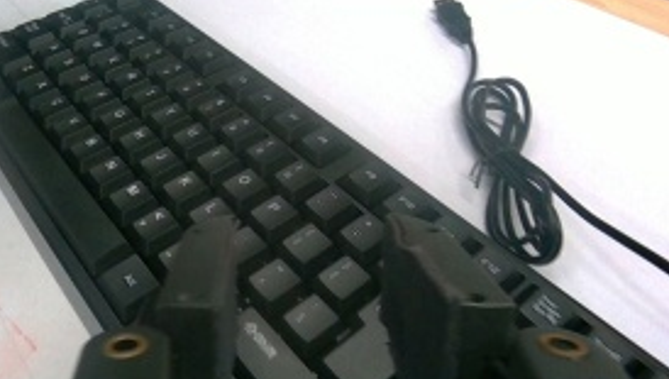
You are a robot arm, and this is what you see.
Of the surface at column 545, row 233 and the surface at column 203, row 42, which sits deeper in the scene?
The surface at column 203, row 42, by depth.
Give an estimate of the distance between the surface at column 438, row 355 and the surface at column 155, row 123.
~188 mm
Is it the case that the surface at column 589, row 179 lies farther from the camera than the surface at column 653, row 279? (Y/N)
Y
How far is the surface at column 653, row 279 located from the surface at column 545, row 233?
About 50 mm.
please estimate depth for the surface at column 155, row 123
Approximately 231 mm.
What's the range from the camera to the surface at column 465, row 157?
261 mm.
